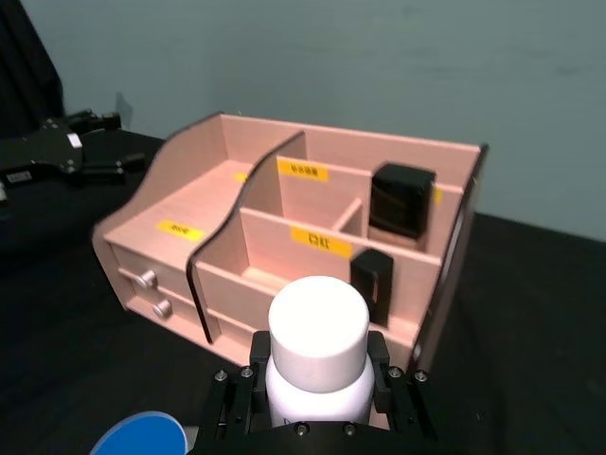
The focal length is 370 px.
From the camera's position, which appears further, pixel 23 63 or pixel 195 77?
pixel 23 63

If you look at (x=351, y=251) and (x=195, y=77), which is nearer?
(x=351, y=251)

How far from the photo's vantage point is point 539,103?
14.90 inches

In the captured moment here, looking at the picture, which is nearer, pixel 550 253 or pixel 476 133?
pixel 550 253

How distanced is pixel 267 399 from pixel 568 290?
33.1 cm

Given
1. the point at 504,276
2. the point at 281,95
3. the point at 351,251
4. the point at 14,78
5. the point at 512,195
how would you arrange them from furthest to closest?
1. the point at 14,78
2. the point at 281,95
3. the point at 512,195
4. the point at 504,276
5. the point at 351,251

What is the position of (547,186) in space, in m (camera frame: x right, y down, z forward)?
(0.276, -0.046, 0.413)

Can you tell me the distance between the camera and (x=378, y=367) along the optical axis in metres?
0.142

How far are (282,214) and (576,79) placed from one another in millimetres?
309

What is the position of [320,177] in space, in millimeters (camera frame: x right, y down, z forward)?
(17, -43, 318)

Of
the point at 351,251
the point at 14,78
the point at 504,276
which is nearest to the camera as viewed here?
the point at 351,251

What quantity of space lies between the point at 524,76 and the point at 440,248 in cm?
22.5

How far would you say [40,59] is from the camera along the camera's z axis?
83.8 cm

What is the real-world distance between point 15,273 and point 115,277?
6.83 inches

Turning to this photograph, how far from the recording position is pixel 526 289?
13.64 inches

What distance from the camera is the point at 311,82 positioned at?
1.682 ft

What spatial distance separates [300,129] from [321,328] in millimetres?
278

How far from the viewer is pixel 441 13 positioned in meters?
0.386

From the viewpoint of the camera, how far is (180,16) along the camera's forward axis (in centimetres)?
58.2

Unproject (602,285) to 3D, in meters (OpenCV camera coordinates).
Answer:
(0.279, 0.054, 0.342)

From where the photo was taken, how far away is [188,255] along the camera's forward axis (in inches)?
10.64

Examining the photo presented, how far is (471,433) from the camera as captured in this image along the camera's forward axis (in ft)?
0.811

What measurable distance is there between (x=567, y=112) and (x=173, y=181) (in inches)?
15.81
